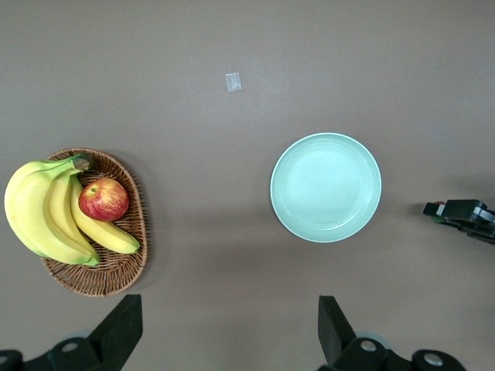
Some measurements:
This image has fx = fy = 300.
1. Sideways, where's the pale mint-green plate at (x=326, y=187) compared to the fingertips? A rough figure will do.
Right: 15 centimetres
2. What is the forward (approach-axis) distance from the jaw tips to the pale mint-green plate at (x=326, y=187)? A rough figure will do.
Around 39 centimetres
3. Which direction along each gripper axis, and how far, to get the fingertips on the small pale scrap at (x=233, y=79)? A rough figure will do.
Left: 2 centimetres, up: 22 centimetres, forward: 39 centimetres
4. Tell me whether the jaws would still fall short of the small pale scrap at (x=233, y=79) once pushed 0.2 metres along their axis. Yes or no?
Yes
